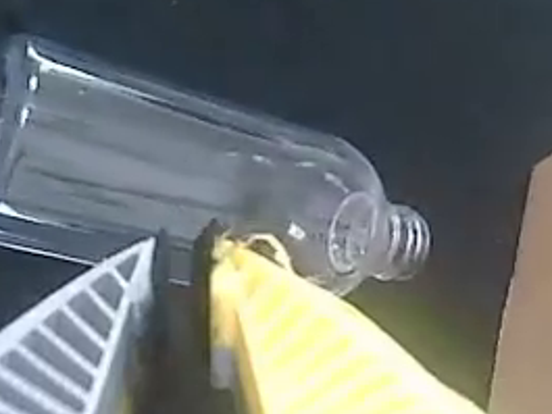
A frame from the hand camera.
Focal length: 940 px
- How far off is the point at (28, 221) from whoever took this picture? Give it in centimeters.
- 18.9 centimeters
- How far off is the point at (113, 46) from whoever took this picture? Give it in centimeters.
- 24.9 centimeters
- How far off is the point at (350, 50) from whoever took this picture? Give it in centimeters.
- 30.4 centimeters
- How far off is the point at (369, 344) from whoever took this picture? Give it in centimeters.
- 11.3 centimeters
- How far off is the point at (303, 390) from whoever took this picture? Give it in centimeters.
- 10.8 centimeters
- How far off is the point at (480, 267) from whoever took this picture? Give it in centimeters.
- 29.3 centimeters
